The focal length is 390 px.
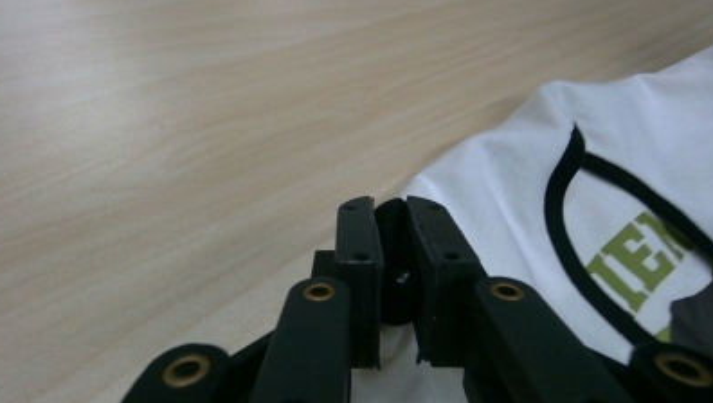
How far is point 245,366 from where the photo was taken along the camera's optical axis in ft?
0.209

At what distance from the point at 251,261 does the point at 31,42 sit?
0.522ft

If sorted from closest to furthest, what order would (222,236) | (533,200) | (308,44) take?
1. (222,236)
2. (533,200)
3. (308,44)

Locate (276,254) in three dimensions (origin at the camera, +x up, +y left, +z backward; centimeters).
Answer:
(-2.0, 3.0, -14.4)

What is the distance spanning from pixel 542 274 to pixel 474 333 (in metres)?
0.091

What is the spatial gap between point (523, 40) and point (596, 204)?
0.138 metres

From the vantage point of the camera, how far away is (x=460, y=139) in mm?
196

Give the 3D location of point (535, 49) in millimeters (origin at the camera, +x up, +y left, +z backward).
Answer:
(102, -120, -260)

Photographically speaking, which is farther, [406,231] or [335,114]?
[335,114]

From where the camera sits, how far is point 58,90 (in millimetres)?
171

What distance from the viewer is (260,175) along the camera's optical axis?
0.163 meters

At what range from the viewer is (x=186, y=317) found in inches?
4.98

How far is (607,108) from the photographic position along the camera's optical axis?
0.691 feet

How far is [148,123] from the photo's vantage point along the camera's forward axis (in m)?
0.169

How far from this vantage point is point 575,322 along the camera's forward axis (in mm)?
136

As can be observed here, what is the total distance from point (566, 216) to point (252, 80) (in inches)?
6.38

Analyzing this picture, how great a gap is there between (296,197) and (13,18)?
0.568 ft

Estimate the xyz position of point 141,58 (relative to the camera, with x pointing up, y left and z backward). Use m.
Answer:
(0.071, 0.106, -0.191)

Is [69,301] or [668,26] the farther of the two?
[668,26]

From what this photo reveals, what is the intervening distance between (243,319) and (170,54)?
0.144 metres

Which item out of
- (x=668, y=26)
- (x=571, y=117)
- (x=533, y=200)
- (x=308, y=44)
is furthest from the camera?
(x=668, y=26)

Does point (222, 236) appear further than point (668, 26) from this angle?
No

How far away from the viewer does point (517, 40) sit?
0.262 metres
